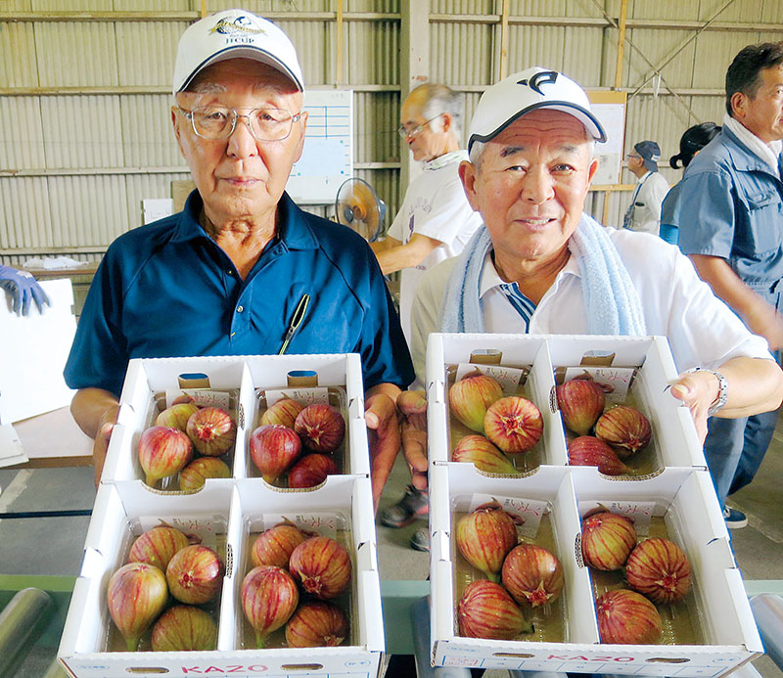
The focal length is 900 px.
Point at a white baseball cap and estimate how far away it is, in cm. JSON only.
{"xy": [529, 100], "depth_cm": 104.9}
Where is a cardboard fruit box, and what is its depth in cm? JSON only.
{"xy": [579, 651], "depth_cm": 78.2}
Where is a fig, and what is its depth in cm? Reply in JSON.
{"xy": [136, 600], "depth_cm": 81.7}
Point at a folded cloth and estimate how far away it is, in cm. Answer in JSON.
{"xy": [595, 284], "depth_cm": 112.7}
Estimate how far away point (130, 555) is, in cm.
86.9
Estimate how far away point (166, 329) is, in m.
1.14
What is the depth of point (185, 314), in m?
1.14
